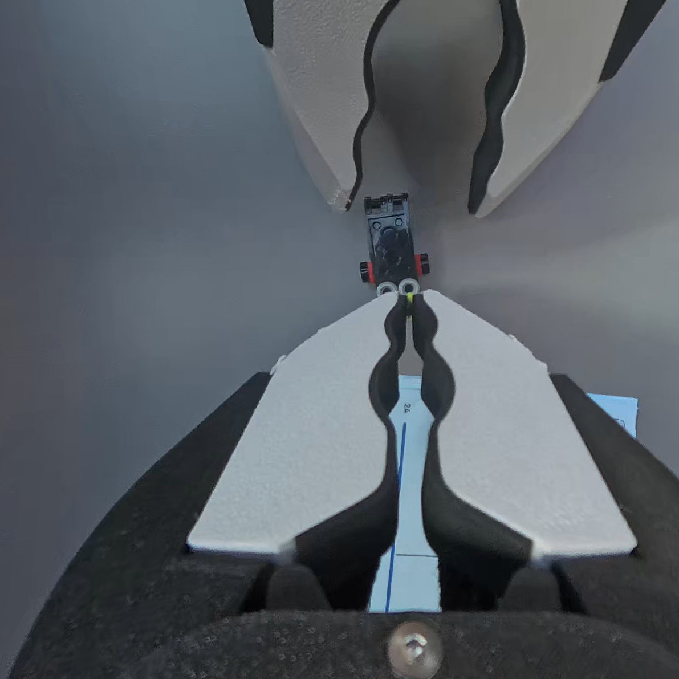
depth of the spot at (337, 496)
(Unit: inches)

~2.8 in

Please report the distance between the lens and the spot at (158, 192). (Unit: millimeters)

~182 mm

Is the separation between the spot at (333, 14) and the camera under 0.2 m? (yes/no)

yes

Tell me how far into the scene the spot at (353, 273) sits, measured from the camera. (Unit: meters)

~0.180 m

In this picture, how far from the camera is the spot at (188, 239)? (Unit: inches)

~7.2 in

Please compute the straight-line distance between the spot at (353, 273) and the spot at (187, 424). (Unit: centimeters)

~8.8 cm

